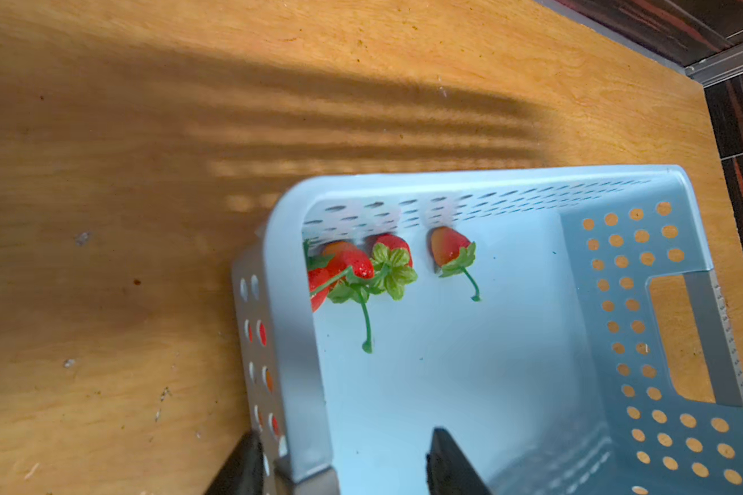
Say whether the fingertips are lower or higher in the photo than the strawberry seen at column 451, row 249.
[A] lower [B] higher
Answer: A
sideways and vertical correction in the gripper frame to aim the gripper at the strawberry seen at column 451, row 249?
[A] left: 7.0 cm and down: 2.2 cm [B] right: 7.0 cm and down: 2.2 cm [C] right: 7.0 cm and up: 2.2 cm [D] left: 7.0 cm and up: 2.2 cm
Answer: B
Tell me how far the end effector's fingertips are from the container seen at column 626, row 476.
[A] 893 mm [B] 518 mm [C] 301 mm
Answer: C
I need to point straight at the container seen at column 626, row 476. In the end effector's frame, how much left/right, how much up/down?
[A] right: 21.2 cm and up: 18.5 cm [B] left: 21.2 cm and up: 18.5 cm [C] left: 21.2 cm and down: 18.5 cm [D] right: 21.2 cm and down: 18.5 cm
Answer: D
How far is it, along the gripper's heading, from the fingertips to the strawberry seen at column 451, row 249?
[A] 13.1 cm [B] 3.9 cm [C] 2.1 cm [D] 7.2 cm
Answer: A
